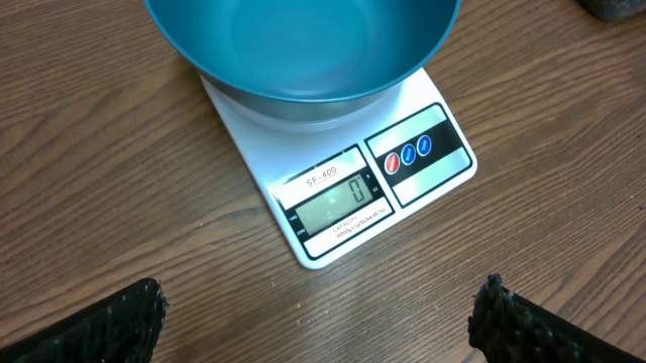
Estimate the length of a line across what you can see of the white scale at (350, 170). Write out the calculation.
Real span ≈ 15.1 cm
Opposite edges: (254, 177), (432, 82)
Span in pixels = √((432 − 254)² + (177 − 82)²) = 202 px
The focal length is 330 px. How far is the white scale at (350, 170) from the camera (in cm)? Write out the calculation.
Depth = focal length × real span / span in pixels = 330 × 15.1 / 202 = 24.7 cm
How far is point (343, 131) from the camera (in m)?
0.231
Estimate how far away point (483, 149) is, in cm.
26.6
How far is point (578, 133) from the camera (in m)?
0.279
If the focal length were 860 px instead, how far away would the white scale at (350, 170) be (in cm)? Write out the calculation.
Depth = focal length × real span / span in pixels = 860 × 15.1 / 202 = 64.3 cm
